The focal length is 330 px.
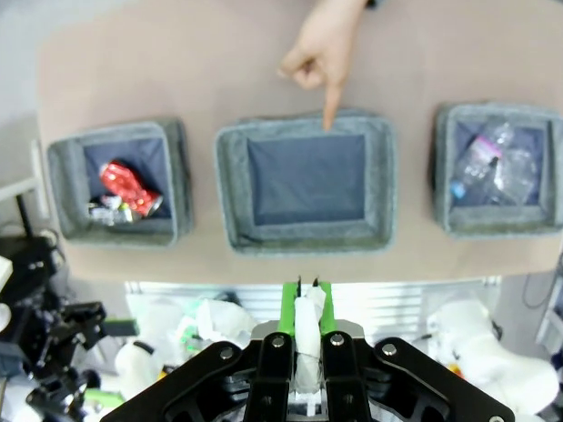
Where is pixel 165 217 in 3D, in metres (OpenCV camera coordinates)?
(-0.230, 0.013, 0.640)

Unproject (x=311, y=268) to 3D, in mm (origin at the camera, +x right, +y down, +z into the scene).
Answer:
(59, 113, 650)

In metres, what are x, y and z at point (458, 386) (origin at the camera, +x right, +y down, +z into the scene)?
(0.051, 0.050, 0.077)

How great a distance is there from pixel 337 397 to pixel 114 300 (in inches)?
86.09

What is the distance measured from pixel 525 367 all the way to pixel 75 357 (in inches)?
28.74

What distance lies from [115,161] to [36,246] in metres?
1.513

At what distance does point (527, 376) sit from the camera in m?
0.449

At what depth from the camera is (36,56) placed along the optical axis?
0.563 metres

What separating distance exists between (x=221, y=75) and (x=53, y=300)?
232.2 centimetres

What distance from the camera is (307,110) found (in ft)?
1.831

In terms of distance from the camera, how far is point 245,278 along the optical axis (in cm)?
67.3

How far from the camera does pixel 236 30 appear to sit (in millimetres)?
526

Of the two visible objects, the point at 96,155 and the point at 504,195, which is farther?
the point at 96,155

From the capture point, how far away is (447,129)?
47.3 cm

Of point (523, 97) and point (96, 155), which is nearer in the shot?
point (523, 97)

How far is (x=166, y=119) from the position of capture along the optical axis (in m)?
0.570

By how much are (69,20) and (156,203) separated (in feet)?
5.043

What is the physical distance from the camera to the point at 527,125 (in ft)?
1.643

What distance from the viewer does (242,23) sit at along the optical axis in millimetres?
520

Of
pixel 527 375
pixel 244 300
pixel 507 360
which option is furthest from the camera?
pixel 244 300

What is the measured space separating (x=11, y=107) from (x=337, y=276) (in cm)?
215.6

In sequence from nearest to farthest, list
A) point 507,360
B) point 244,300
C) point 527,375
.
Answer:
point 527,375 < point 507,360 < point 244,300
